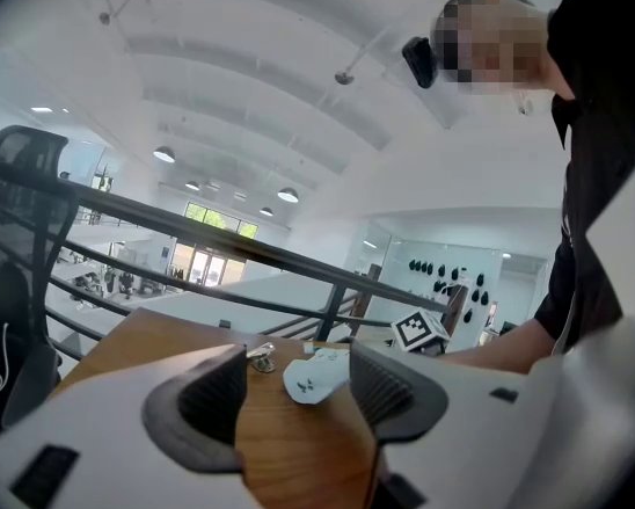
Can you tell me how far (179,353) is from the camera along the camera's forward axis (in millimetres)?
282

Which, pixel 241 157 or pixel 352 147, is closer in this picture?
pixel 352 147

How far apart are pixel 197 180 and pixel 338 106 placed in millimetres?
5265

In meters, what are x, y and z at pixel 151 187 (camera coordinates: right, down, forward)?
(-5.846, -2.497, 4.386)

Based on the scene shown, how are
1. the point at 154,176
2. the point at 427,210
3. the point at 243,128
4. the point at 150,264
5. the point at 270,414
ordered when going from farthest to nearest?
1. the point at 150,264
2. the point at 154,176
3. the point at 243,128
4. the point at 427,210
5. the point at 270,414

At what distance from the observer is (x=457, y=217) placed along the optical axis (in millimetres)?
2286

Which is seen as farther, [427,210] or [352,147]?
[352,147]

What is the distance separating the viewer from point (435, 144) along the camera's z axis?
2.254m

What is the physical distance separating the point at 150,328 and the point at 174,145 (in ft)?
22.118

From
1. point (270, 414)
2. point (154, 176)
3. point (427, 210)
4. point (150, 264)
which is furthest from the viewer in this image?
point (150, 264)

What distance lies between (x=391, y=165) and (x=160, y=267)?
27.642ft

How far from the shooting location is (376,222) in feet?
13.834

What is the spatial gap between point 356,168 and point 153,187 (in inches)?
270.45

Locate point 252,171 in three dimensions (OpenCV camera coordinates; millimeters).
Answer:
(-2158, -2853, 5309)

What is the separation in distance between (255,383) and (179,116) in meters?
5.687

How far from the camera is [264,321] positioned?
2223 mm

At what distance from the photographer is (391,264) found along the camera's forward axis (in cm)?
468.6

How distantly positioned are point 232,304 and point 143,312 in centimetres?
186.9

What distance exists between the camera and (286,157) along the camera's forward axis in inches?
174.45

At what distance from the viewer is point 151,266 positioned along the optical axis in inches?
206.68

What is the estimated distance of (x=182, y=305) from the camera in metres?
1.701

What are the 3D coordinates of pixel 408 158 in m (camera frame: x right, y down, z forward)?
(1.614, -1.672, 2.703)

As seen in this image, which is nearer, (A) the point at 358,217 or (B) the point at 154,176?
(A) the point at 358,217
